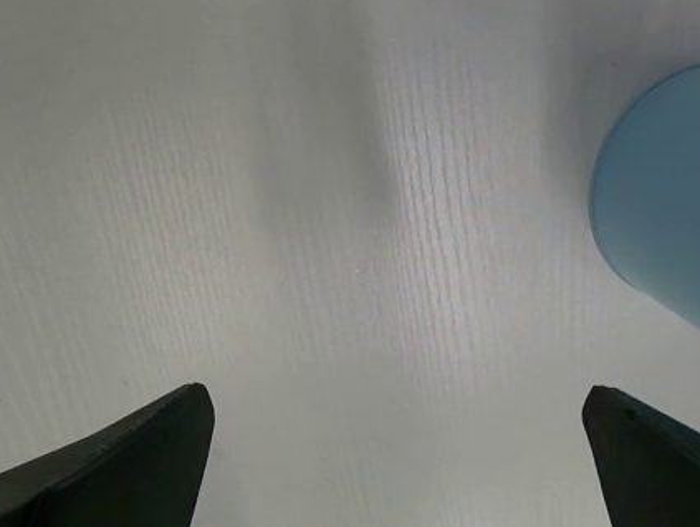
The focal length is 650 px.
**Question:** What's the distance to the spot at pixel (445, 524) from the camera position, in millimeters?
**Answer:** 322 millimeters

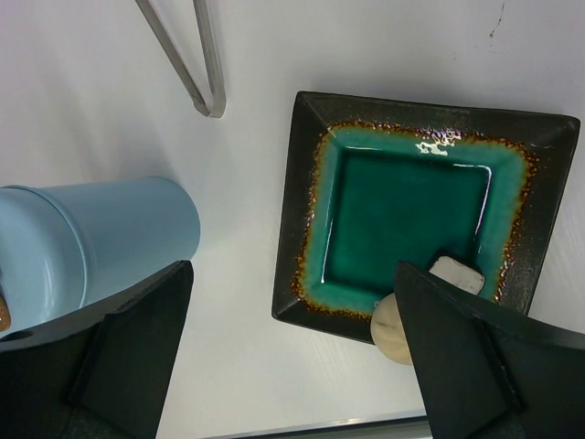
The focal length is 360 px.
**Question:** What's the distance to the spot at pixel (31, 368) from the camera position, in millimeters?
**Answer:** 61 millimeters

